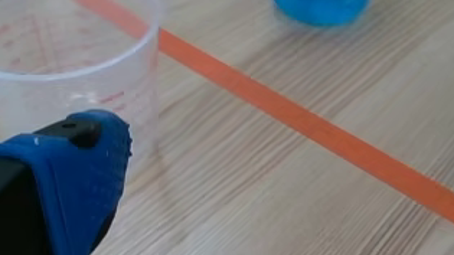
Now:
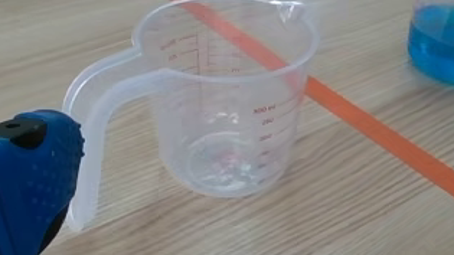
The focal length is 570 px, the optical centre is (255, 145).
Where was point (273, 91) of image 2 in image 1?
[117, 78]
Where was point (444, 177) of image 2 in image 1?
[316, 129]
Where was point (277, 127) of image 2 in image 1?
[132, 111]
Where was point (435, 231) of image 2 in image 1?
[311, 188]
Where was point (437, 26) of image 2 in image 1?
out of view
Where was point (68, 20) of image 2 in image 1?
out of view
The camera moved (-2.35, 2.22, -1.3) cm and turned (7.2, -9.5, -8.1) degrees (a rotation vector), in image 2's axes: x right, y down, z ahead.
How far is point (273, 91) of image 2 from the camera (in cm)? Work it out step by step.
Same point in image 1: (117, 78)
Lens distortion: small
Corrected for the turn = (117, 78) rotated by (-7.2, 9.5, 8.1) degrees = (220, 139)
Parallax in x = 220 − 273 = -53 px
Pixels from centre = 220 − 255 = -35 px
Depth = (focal length × move right − pixels from centre × move ahead) ÷ parallax = (570 × (-2.35) − (-35) × (-1.3)) ÷ (-53) = (-1339.5 − 45.5) ÷ (-53) = -1385 ÷ (-53) = 26.1 cm
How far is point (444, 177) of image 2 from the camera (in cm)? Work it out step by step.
Same point in image 1: (316, 129)
Lens distortion: small
Corrected for the turn = (316, 129) rotated by (-7.2, 9.5, 8.1) degrees = (411, 217)
Parallax in y = 217 − 177 = 40 px
Pixels from centre = 217 − 145 = 72 px
Depth = (focal length × move down − pixels from centre × move ahead) ÷ parallax = (570 × 2.22 − 72 × (-1.3)) ÷ 40 = (1265.4 − (-93.6)) ÷ 40 = 1359 ÷ 40 = 34.0 cm
